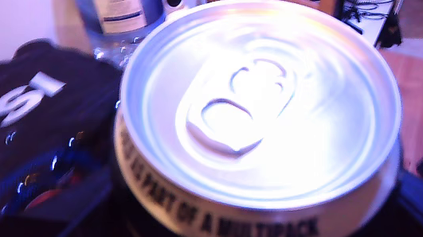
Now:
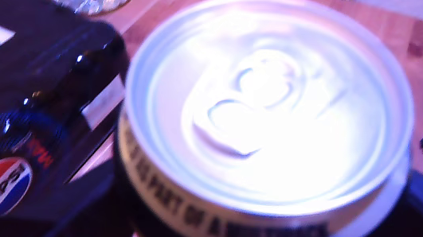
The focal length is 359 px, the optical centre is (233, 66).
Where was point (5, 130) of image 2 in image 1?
[52, 166]
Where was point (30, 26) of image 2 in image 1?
[78, 78]
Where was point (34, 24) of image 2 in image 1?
[81, 76]
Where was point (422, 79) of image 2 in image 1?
out of view
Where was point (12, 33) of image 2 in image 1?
[62, 84]
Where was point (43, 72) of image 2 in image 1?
[86, 116]
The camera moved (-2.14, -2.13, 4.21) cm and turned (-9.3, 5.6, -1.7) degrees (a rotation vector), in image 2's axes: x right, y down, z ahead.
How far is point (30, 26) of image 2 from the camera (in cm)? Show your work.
In image 1: (78, 78)
Lens distortion: small
Without the rotation = (78, 78) rotated by (9.3, -5.6, 1.7) degrees = (33, 13)
Shift in y = 13 - 26 = -13 px
Pixels from centre = 13 - 66 = -53 px
Depth = (focal length * move down - pixels from centre * move ahead) / shift = (359 * (-2.13) - (-53) * 4.21) / (-13) = (-764.67 - (-223.13)) / (-13) = -541.54 / (-13) = 41.7 cm
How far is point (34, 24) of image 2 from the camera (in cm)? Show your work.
In image 1: (81, 76)
Lens distortion: small
Without the rotation = (81, 76) rotated by (9.3, -5.6, 1.7) degrees = (36, 11)
Shift in y = 11 - 24 = -13 px
Pixels from centre = 11 - 66 = -55 px
Depth = (focal length * move down - pixels from centre * move ahead) / shift = (359 * (-2.13) - (-55) * 4.21) / (-13) = (-764.67 - (-231.55)) / (-13) = -533.12 / (-13) = 41.0 cm
